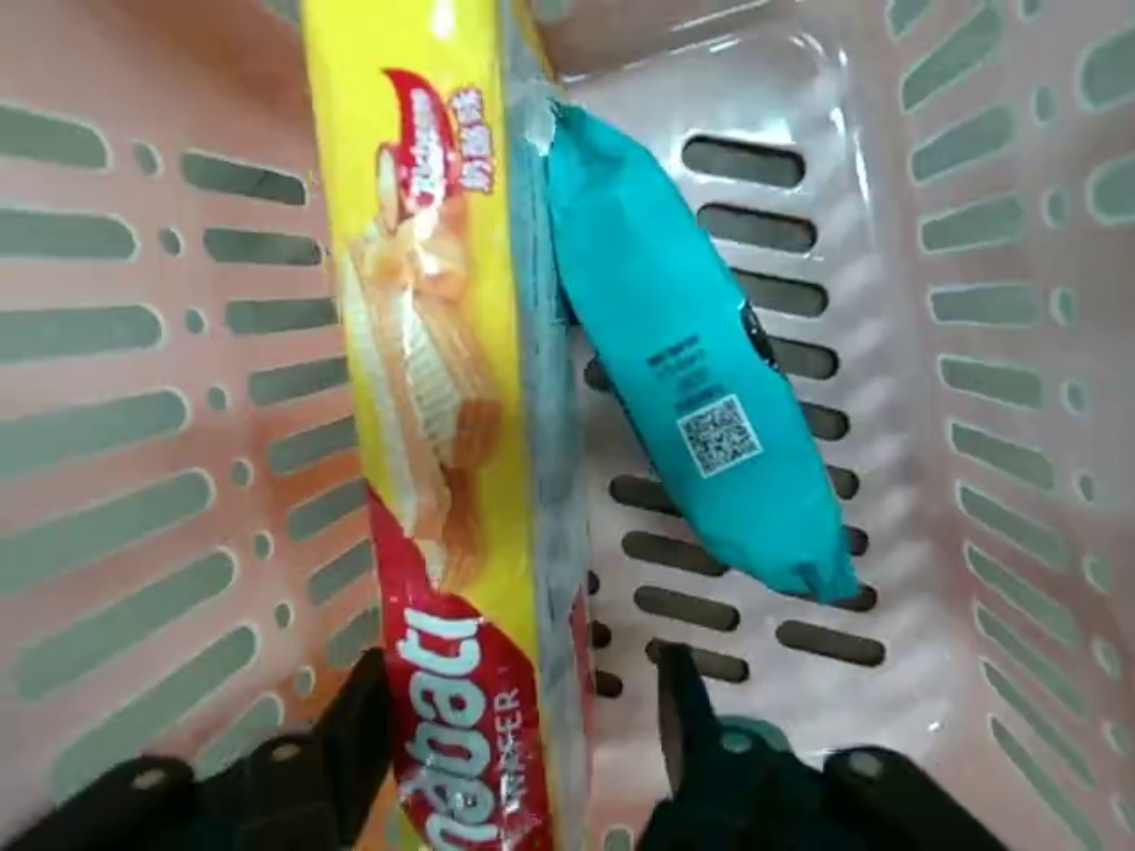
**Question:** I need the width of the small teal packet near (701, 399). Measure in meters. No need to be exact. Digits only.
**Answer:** 0.04

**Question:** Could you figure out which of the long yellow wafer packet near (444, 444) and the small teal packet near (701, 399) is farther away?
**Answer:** small teal packet

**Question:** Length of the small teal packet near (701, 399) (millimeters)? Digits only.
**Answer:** 124

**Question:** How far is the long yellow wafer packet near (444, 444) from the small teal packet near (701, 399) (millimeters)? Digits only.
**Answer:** 66

